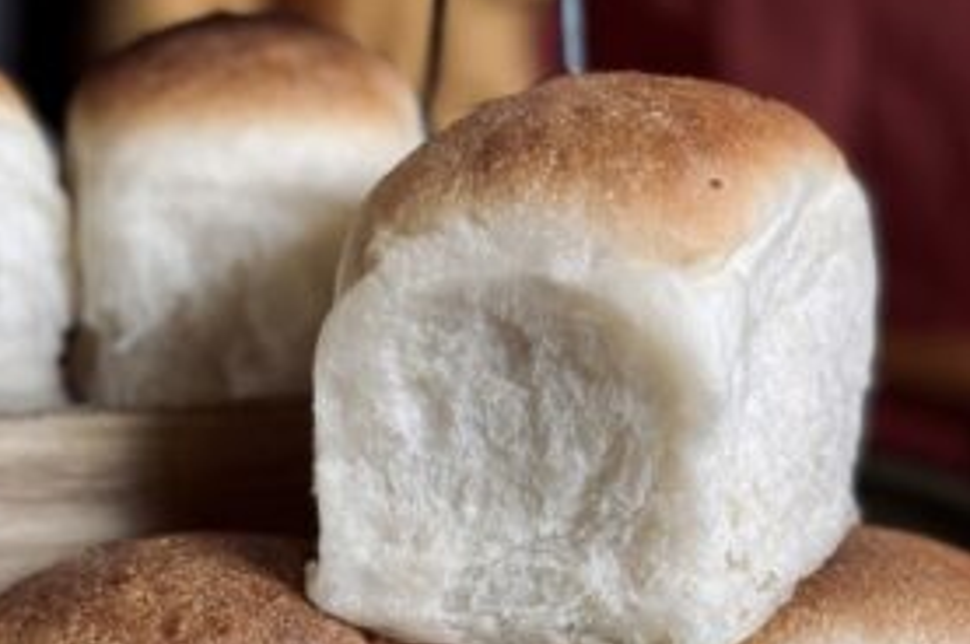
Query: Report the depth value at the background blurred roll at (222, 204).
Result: about 56.5 cm
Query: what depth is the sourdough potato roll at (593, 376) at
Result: about 50.1 cm
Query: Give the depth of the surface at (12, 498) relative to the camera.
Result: about 54.5 cm
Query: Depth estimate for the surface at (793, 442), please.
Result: about 52.8 cm
